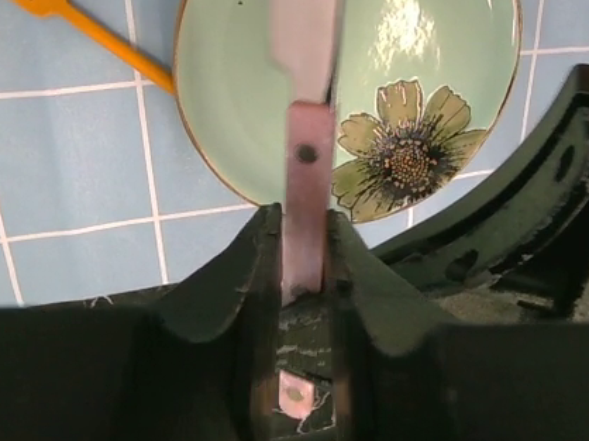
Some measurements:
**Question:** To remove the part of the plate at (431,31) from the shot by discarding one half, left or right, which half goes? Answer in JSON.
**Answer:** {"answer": "right"}

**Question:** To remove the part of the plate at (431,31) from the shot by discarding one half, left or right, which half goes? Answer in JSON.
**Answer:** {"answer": "right"}

